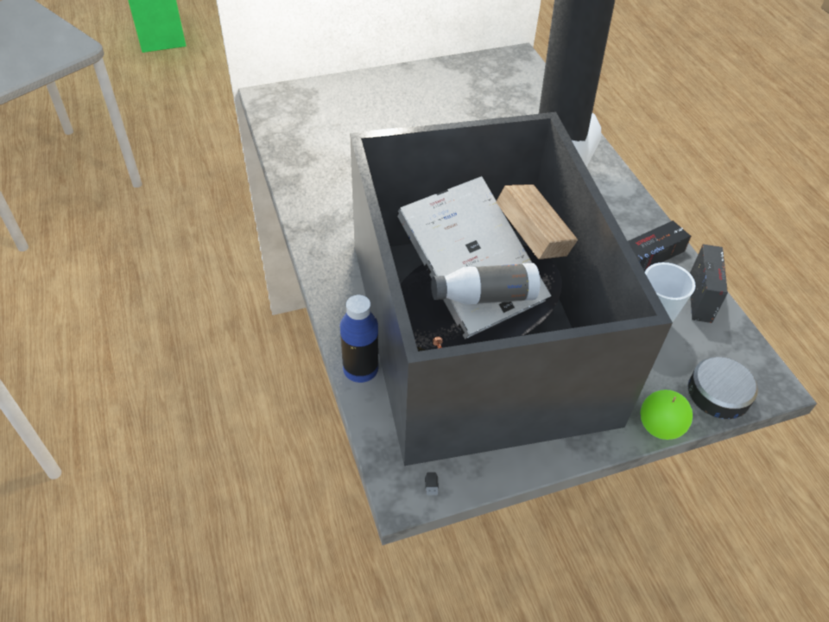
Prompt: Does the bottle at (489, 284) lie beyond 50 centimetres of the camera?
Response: yes

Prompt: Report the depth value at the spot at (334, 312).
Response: 112.2 centimetres

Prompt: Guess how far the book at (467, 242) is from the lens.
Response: 101.5 centimetres

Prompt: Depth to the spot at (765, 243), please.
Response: 224.7 centimetres

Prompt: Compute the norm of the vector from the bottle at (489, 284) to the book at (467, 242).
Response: 9.3 centimetres

